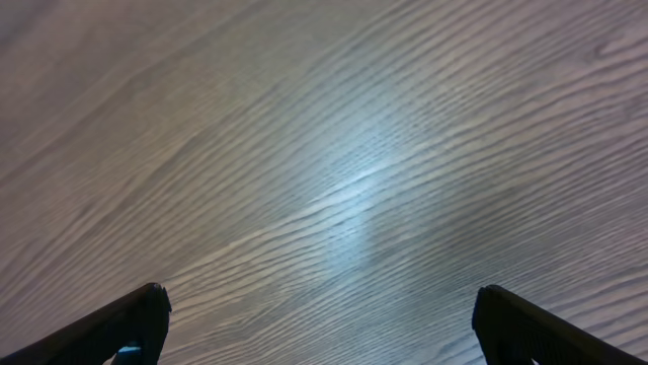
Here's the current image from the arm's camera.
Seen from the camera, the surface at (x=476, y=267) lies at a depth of 277 mm.
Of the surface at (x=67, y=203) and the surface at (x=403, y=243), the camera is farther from the surface at (x=67, y=203).
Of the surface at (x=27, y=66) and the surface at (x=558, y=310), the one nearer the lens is the surface at (x=558, y=310).
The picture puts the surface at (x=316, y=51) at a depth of 318 mm.
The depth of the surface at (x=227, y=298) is 334 mm.
